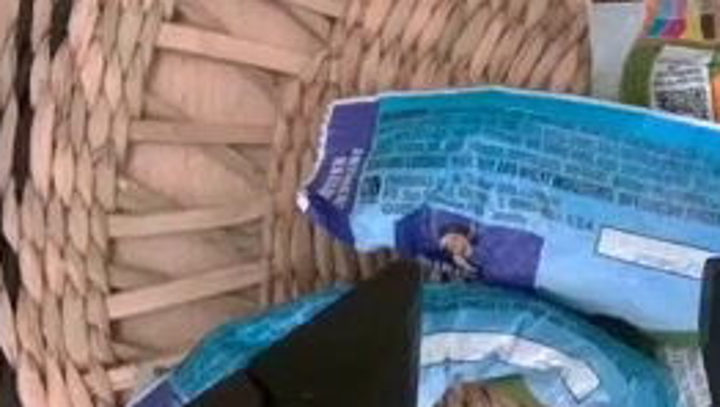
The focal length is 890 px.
Which of point column 97, row 127 and the blue bar @ column 652, row 204 is at the front, depth-wise? Reply in plain English.
the blue bar @ column 652, row 204
Which of point column 6, row 138 and point column 545, row 130 is at the front, depth-wise? Reply in plain English.
point column 545, row 130
Which of point column 540, row 119 and point column 240, row 20 is at the front, depth-wise? Reply in plain English.
point column 540, row 119
